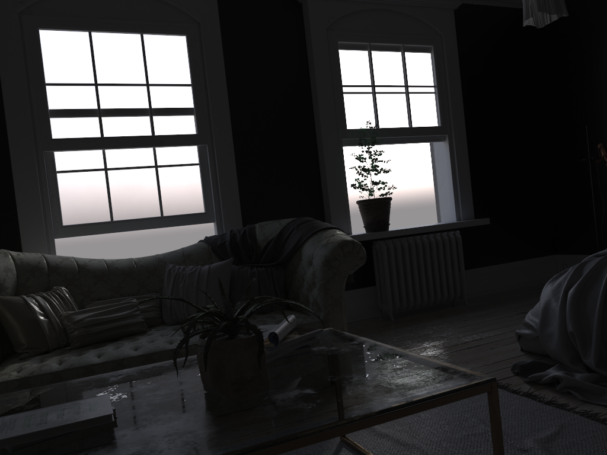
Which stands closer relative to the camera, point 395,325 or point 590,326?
point 590,326

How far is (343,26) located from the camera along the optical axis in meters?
5.45

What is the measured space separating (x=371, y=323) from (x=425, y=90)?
2658 mm

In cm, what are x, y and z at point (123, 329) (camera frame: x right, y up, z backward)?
(-120, -61, -350)

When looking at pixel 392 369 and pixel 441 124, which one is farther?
pixel 441 124

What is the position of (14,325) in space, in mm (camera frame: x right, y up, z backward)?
(-1804, -547, -3282)

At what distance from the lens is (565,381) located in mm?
2844

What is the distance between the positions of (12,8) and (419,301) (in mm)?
4478

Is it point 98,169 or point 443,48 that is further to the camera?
point 443,48

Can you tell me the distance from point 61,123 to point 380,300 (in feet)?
11.2

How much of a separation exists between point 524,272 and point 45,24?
575 centimetres

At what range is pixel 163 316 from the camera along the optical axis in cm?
389

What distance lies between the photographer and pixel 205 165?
488cm

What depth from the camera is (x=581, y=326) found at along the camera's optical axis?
312cm

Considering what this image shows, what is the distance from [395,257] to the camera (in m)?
5.43

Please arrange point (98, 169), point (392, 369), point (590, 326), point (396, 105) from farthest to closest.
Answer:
point (396, 105) → point (98, 169) → point (590, 326) → point (392, 369)

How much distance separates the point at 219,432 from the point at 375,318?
429 cm

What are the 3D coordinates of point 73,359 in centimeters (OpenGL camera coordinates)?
(-133, -71, -304)

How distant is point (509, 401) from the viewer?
112 inches

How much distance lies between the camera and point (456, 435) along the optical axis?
2491mm

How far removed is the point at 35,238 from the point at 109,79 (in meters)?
1.49

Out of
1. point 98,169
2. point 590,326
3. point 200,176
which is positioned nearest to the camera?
point 590,326

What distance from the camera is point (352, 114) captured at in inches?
216
